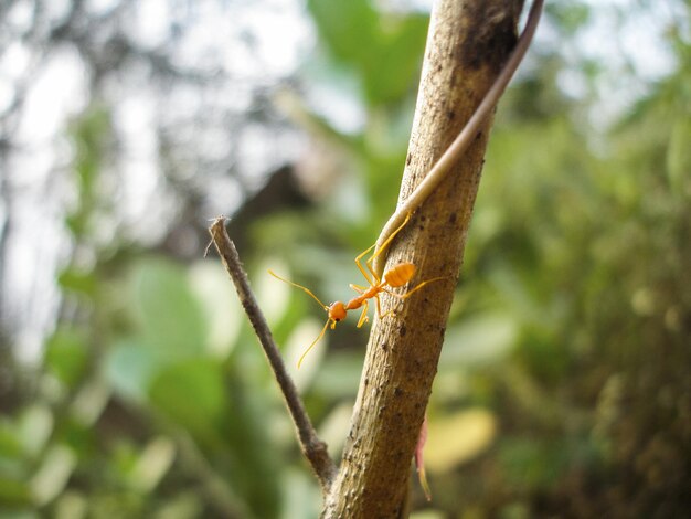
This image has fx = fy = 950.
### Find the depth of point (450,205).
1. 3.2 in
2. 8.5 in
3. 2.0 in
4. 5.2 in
1.

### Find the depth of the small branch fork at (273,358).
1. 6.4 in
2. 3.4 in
2.

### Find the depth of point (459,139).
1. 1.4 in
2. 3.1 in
2.

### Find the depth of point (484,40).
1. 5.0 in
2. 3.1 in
2.

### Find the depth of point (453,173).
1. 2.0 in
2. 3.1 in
2.

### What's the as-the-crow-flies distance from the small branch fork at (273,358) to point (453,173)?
0.9 in

